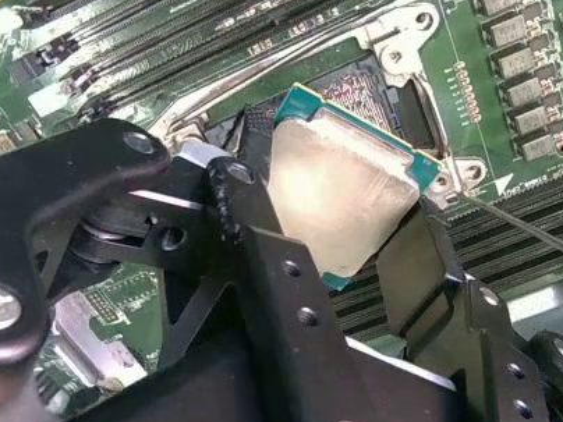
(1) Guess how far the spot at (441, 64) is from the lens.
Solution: 17.3 cm
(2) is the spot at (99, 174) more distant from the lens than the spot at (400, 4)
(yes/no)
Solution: No
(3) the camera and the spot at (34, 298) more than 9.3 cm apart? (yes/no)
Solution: No
